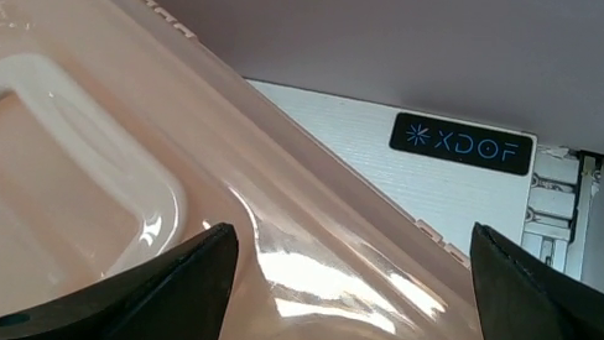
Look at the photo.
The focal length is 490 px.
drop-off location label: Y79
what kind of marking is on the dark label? it has a blue starburst symbol followed by blue lettering.
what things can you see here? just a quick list glossy peach plastic surface, silvery panel, black label, dark gripper fingers
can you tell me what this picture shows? a close view of a shiny peach-coloured plastic surface between two dark gripper fingers, with a pale metallic panel behind it.
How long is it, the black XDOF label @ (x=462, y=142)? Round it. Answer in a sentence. The true length of the black XDOF label @ (x=462, y=142), not its pixel size, is 11 centimeters.
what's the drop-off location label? Y79
